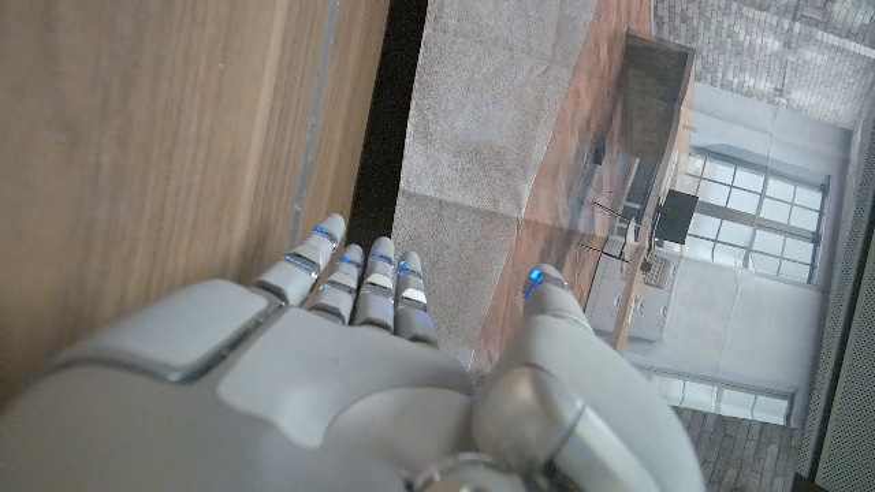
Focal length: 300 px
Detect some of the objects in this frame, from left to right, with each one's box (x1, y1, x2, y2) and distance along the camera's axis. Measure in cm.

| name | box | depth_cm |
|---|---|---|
| wooden desk | [610, 33, 695, 353] | 47.7 |
| black monitor | [655, 190, 699, 245] | 49.8 |

